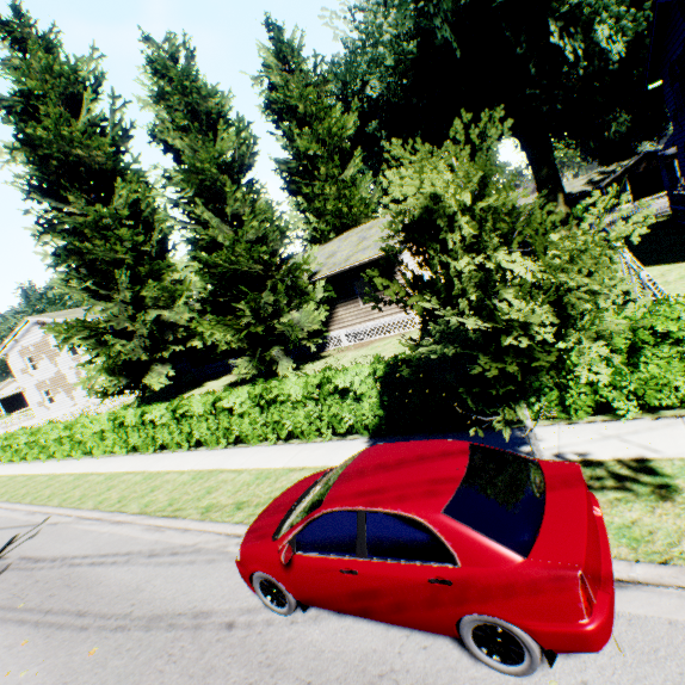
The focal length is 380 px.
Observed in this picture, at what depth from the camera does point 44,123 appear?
71.2ft

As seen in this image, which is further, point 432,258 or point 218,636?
point 218,636

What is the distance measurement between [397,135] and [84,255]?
22.5 m

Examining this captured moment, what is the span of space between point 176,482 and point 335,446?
16.7ft

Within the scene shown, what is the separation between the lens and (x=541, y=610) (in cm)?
328

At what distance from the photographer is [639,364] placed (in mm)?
6202

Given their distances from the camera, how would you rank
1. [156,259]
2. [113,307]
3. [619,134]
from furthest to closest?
1. [619,134]
2. [156,259]
3. [113,307]

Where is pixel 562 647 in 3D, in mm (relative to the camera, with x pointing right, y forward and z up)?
(1902, 3314, -2619)

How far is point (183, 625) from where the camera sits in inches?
231

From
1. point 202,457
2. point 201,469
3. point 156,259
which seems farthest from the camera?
point 156,259

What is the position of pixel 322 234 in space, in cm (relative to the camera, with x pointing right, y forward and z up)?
(-135, 2686, 769)

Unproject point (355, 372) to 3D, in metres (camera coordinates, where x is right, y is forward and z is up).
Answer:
(0.32, 9.22, -0.72)

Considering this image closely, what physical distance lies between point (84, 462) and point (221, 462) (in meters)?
10.5

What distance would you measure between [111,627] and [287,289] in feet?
52.5

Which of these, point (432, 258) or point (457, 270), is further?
point (432, 258)

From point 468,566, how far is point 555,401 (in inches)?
175

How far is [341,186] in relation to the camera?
86.7 feet

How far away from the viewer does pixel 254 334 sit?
2118 centimetres

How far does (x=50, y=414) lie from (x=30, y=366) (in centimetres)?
497

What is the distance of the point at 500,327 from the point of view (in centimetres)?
487

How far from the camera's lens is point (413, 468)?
4.55 metres

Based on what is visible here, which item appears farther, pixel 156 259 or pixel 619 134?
pixel 619 134

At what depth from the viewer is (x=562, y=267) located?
425 cm
